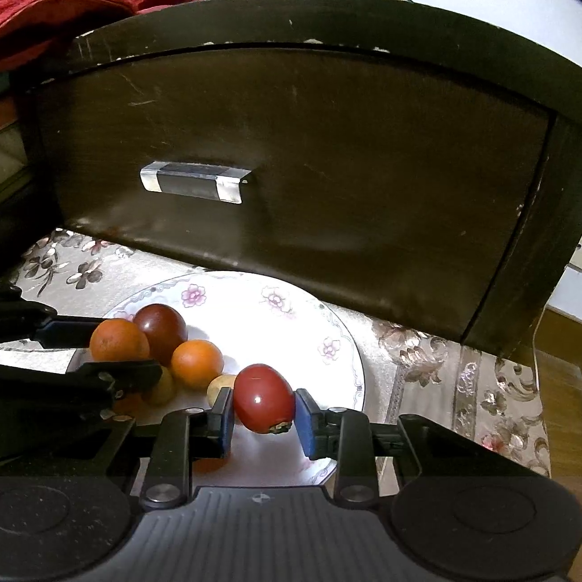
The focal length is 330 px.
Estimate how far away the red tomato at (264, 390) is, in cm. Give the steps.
Real span ≈ 3.0 cm
Endpoints: (264, 364), (264, 434)
Span in pixels = 434 − 364 = 70 px
Depth = focal length × real span / span in pixels = 330 × 3.0 / 70 = 14.1 cm
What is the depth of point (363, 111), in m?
0.16
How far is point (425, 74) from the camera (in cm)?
12.5
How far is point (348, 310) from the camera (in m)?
0.25
